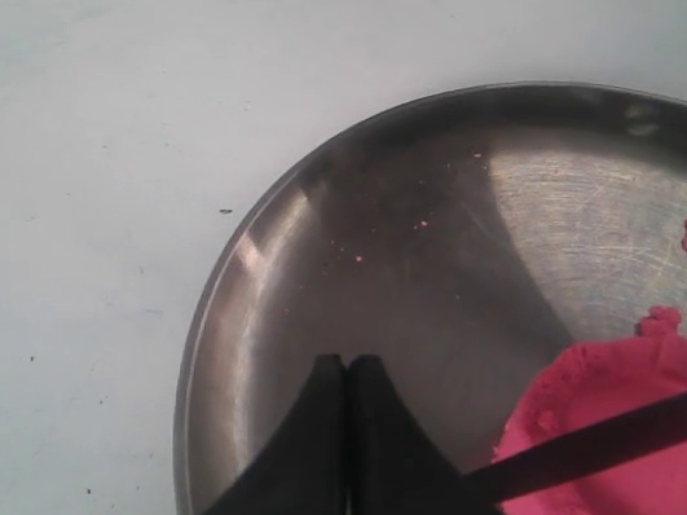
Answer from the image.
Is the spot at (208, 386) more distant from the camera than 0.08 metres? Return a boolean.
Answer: True
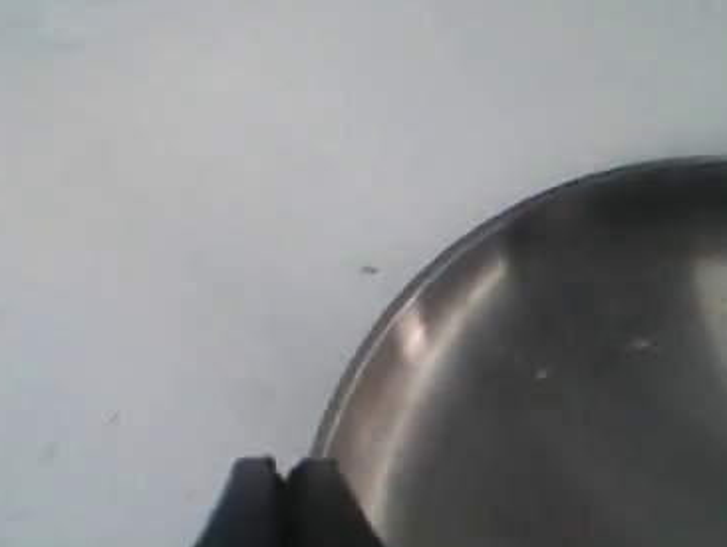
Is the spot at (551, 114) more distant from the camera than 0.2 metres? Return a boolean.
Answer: True
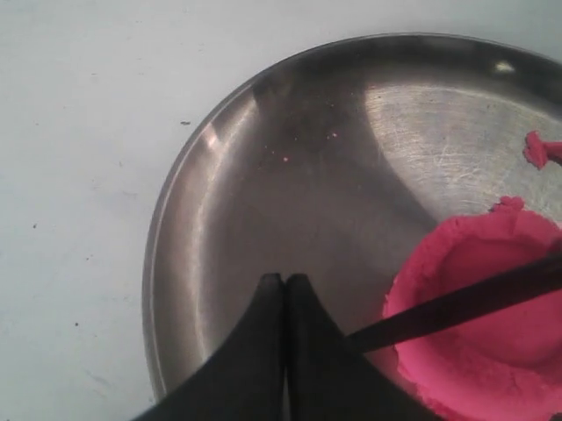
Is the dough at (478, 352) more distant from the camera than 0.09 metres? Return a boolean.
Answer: True
